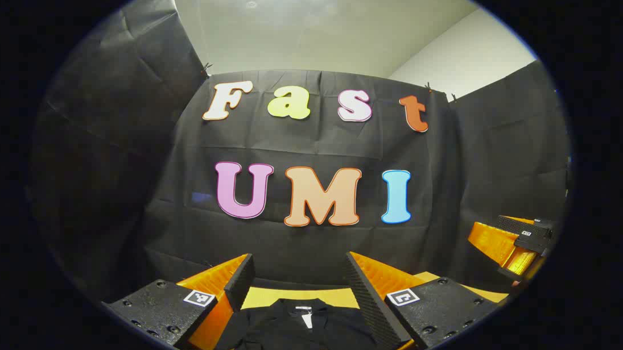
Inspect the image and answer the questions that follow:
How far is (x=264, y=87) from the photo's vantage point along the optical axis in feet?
2.96

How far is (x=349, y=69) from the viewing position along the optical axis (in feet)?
6.38

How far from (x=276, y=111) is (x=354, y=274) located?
0.91m

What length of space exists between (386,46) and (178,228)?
2651 mm

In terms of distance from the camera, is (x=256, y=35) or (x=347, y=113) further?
(x=256, y=35)

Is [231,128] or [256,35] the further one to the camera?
[256,35]

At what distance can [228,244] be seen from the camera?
0.72 metres

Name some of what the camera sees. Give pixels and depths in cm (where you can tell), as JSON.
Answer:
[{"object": "dark shirt", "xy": [301, 334]}, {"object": "yellow tabletop", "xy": [260, 298], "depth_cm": 49.7}]

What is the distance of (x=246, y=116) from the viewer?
86.3 centimetres

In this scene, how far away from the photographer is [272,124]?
0.85m

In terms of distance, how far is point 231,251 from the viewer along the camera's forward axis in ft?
2.35

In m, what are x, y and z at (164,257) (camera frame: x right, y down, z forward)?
(-0.750, 0.501, 0.600)

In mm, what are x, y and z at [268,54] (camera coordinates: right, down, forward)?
(-497, -1666, 1691)

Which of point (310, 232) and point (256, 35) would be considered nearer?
point (310, 232)

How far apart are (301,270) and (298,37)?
2.34m

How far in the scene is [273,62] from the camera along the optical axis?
1.85 meters

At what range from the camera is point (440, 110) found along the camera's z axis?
0.79 metres

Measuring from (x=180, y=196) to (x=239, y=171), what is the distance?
1.185 ft
